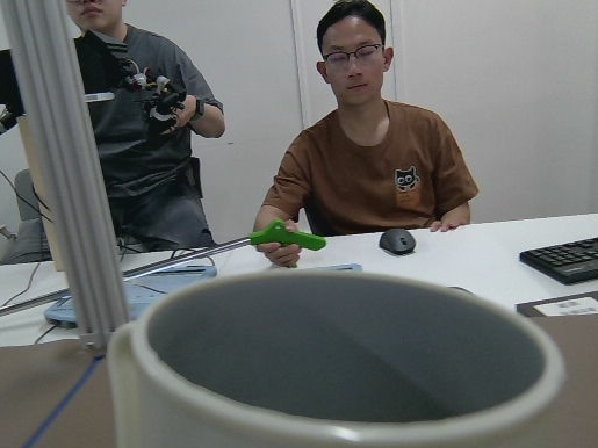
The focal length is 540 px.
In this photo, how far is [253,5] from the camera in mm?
2360

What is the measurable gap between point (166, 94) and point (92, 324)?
31.72 inches

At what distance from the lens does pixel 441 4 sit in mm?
2336

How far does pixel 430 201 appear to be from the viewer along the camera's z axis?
1555mm

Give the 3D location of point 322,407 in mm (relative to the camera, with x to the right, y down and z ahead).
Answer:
(8, 61, 175)

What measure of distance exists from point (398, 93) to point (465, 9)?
426 mm

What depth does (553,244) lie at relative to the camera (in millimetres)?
1144

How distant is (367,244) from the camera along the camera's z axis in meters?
1.274

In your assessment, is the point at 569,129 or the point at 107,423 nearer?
the point at 107,423

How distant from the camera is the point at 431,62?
2.404 meters

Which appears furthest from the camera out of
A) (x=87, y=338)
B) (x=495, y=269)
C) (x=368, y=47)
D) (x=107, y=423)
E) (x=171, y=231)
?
(x=171, y=231)

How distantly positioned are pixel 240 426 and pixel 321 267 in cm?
107.4

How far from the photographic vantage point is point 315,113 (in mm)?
2478

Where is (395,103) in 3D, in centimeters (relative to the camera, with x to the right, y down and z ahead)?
(27.3, -34.1, 155.4)

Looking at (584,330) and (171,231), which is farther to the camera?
(171,231)

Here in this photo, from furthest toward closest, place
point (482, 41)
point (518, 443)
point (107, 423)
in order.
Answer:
point (482, 41) > point (107, 423) > point (518, 443)

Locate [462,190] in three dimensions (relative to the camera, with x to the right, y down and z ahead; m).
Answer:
(0.461, -0.093, 1.544)

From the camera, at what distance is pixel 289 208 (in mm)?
1469

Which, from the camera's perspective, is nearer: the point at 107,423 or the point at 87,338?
the point at 107,423

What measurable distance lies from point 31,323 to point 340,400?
3.420ft

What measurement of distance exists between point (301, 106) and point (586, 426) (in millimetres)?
2147

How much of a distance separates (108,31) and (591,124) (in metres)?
2.031

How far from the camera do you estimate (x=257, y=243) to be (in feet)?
3.594
